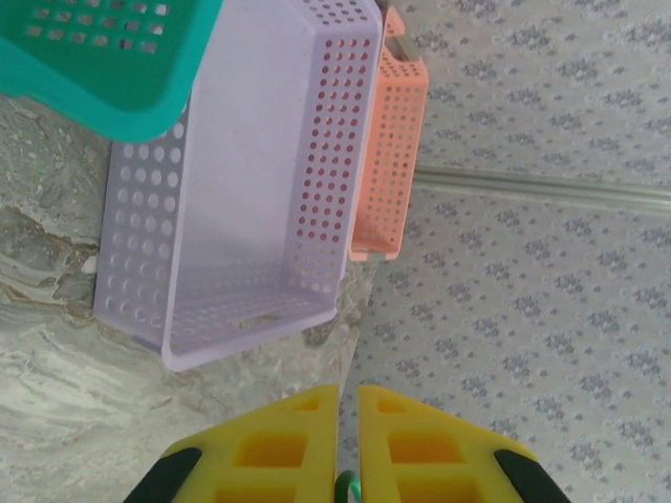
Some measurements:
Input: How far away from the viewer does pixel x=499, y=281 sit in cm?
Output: Around 82.1 cm.
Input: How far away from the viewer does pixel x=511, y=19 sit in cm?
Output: Around 50.7 cm.
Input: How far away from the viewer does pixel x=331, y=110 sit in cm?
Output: Around 46.3 cm.
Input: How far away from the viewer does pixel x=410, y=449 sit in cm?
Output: Around 7.3 cm.
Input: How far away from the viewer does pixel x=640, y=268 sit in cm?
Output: Around 74.3 cm.
